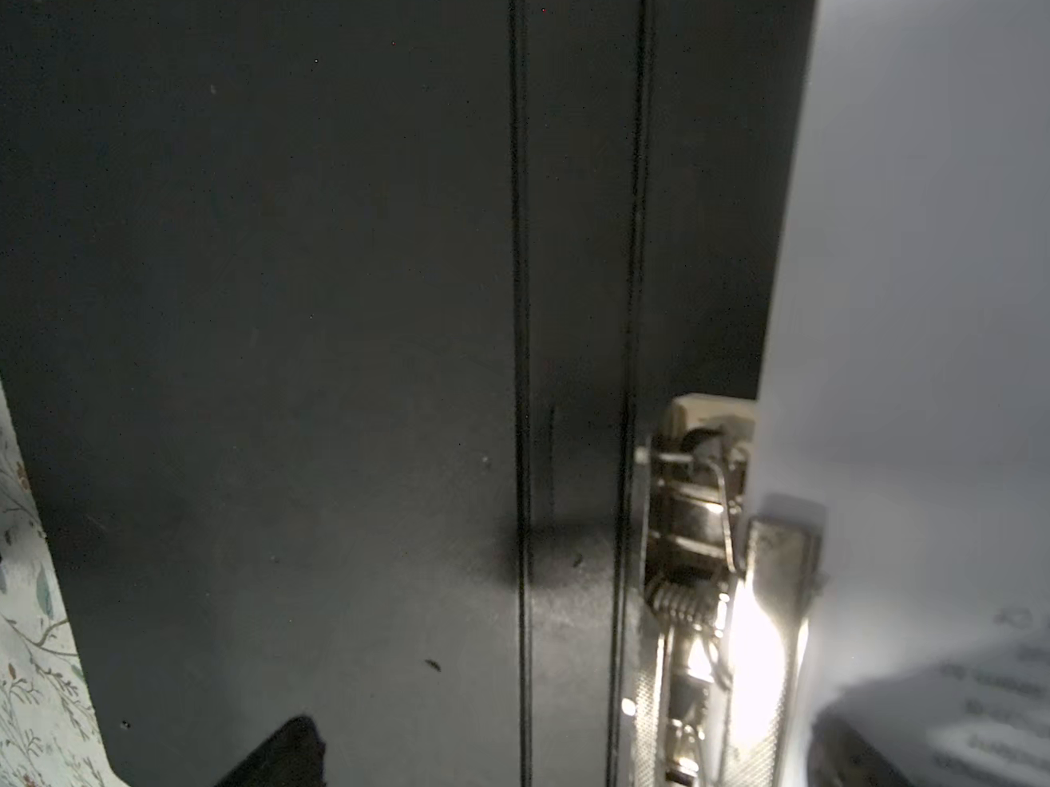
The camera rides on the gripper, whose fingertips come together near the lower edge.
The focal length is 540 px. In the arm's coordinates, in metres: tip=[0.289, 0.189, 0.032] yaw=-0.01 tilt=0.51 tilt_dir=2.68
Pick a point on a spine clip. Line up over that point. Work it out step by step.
Spine clip: pixel (707, 639)
Where the gripper would land: (608, 679)
Offset right in the image ≈ 0.021 m
Offset up in the image ≈ 0.018 m
Image right, in the arm's axes = (cos(yaw), sin(yaw)) = (cos(-0.01), sin(-0.01)) = (1.000, -0.010)
Image up, in the arm's axes = (-sin(yaw), cos(yaw)) = (0.010, 1.000)
Move = offset right × image right + offset up × image up = 0.021 × (1.000, -0.010) + 0.018 × (0.010, 1.000) = (0.021, 0.018) m
New position = tip + move = (0.289, 0.189) + (0.021, 0.018) = (0.310, 0.207) m
Distance to move = √(0.021² + 0.018²) = 0.028 m
Lined up before the move (within 0.02 m)? 0.028 ≥ 0.02, so no
